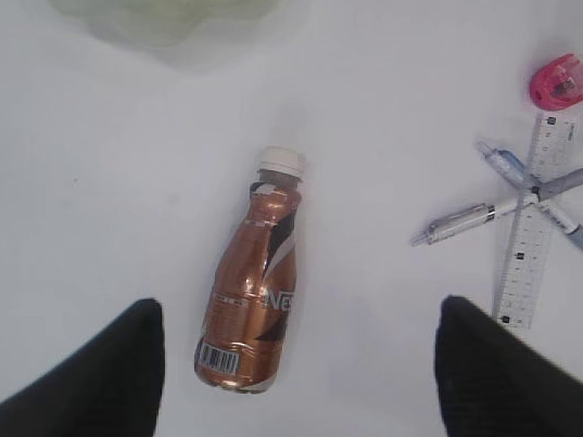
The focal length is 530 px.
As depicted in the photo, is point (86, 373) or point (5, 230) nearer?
point (86, 373)

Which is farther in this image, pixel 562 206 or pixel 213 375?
pixel 562 206

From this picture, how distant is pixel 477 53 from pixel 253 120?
0.593ft

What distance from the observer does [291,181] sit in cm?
37.0

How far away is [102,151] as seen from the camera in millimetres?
409

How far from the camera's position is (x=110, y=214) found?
408 millimetres

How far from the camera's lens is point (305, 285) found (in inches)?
16.08

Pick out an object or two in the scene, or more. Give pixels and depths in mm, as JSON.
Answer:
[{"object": "coffee", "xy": [256, 291], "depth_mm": 352}]

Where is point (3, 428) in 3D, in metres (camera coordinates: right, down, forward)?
(-0.038, 0.028, 0.073)

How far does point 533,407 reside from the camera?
7.7cm

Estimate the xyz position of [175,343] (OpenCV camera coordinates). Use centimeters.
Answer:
(-8.7, 9.4, 40.7)

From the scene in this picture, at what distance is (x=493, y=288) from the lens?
16.13 inches

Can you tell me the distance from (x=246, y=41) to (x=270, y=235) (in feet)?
0.521

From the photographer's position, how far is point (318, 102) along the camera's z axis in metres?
0.410

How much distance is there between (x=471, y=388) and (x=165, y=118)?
35.3 cm

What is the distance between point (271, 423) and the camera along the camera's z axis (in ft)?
1.335

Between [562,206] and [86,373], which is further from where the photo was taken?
[562,206]

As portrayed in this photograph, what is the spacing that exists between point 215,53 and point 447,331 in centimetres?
34.8
